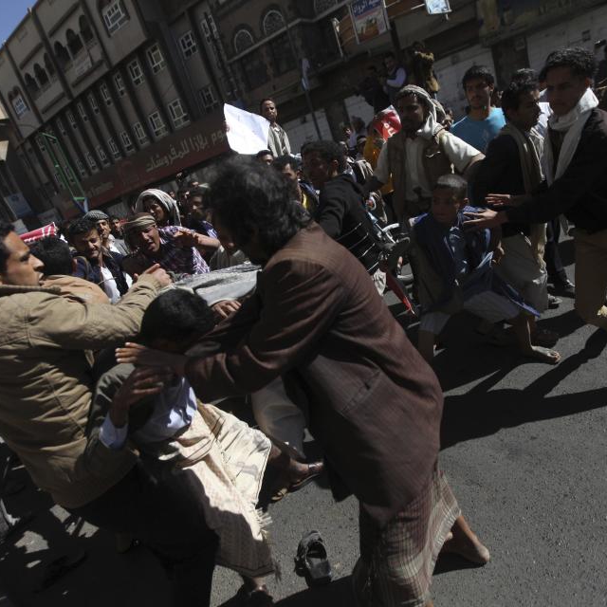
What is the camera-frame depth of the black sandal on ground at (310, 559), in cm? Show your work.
Edges: (307, 533), (321, 585)
True span across the line of sight ≈ 27.3 cm
Apparent span = √((321 − 307)² + (585 − 533)²) = 54 px
Focal length ≈ 450 px
Depth = focal length × true span ÷ apparent span = 450 × 27.3 ÷ 54 = 227.5 cm
